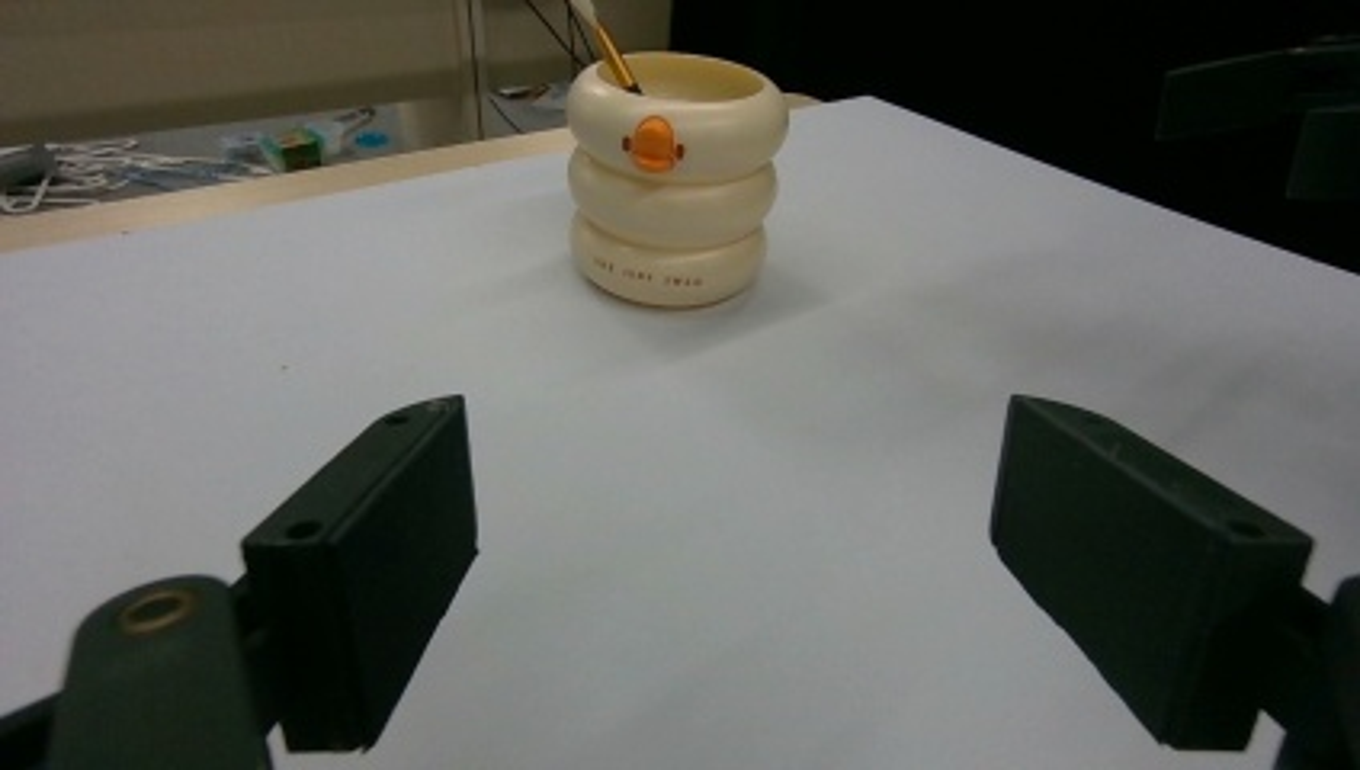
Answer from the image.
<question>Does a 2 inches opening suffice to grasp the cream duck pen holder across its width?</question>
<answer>No</answer>
